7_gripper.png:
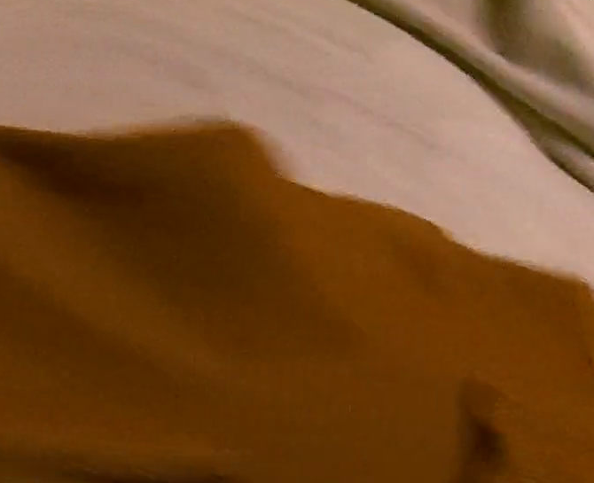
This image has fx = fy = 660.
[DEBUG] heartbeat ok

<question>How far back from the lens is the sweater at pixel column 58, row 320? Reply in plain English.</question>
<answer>The sweater at pixel column 58, row 320 sits about 16.7 cm away.</answer>
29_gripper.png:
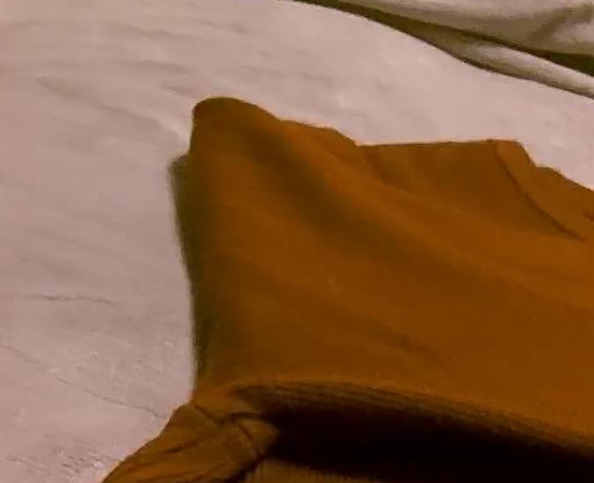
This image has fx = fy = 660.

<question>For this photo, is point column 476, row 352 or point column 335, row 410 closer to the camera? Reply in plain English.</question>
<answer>Looks like point column 335, row 410.</answer>
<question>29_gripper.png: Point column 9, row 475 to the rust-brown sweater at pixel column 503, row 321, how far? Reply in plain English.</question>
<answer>About 15.7 cm.</answer>
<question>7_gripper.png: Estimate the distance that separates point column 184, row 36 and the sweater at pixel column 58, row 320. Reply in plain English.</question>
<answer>Straight line: 20.4 cm.</answer>
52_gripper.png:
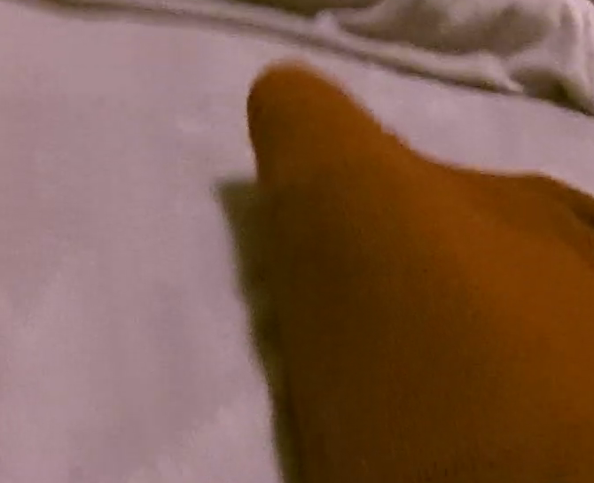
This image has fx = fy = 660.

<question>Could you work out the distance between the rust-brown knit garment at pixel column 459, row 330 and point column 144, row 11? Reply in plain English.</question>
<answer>About 39.0 cm apart.</answer>
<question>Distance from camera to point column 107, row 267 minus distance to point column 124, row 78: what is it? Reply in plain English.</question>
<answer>Estimated -13.0 cm.</answer>
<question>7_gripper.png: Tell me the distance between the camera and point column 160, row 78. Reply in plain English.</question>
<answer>Looks like 29.1 cm.</answer>
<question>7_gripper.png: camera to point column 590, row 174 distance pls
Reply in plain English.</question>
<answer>Around 51.0 cm.</answer>
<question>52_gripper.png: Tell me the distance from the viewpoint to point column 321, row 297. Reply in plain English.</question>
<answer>18.8 cm.</answer>
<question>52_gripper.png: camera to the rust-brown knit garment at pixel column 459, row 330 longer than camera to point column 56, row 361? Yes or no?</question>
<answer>No</answer>
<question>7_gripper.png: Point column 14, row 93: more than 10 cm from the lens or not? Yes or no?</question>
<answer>Yes</answer>
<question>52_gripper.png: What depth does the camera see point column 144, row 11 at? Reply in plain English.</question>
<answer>Point column 144, row 11 sits about 46.6 cm away.</answer>
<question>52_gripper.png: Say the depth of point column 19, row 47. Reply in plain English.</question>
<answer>Looks like 37.2 cm.</answer>
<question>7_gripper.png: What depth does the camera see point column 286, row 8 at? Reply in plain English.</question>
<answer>It's 42.1 cm away.</answer>
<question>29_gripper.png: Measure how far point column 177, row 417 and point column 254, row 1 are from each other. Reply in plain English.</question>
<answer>I'd say 42.7 cm.</answer>
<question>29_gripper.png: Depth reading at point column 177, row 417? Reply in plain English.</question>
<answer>16.5 cm or so.</answer>
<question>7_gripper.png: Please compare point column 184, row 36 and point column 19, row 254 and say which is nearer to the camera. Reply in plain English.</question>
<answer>Going with point column 19, row 254.</answer>
